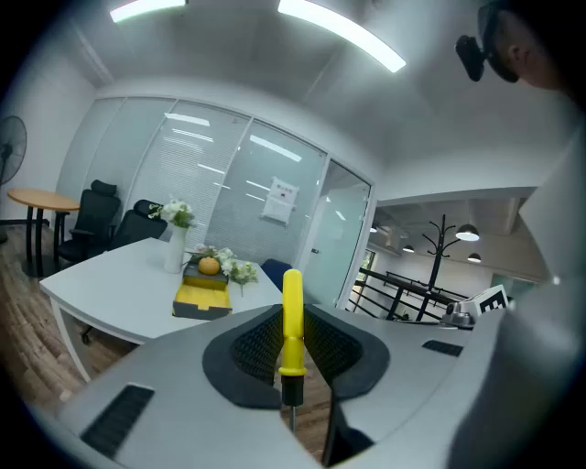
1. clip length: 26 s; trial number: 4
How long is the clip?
26 s
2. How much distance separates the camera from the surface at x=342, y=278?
Estimated at 2.07 metres.
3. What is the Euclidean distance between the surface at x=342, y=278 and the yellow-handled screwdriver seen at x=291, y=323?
Just about 2.21 metres.
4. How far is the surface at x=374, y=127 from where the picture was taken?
Estimated at 2.05 metres.
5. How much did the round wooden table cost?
Can't tell from the photo.
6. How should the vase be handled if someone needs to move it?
Keep it upright and grip it gently.
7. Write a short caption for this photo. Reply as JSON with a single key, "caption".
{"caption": "A gripper at work in an office with white tables and glass partitions"}
